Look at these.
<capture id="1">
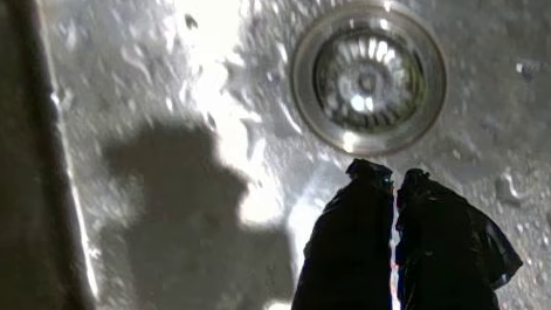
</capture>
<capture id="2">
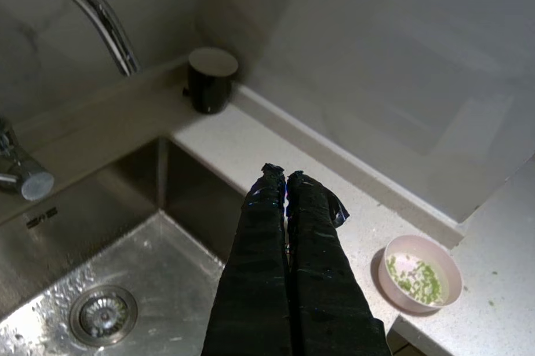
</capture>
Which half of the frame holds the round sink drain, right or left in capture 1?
right
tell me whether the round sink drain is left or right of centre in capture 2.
left
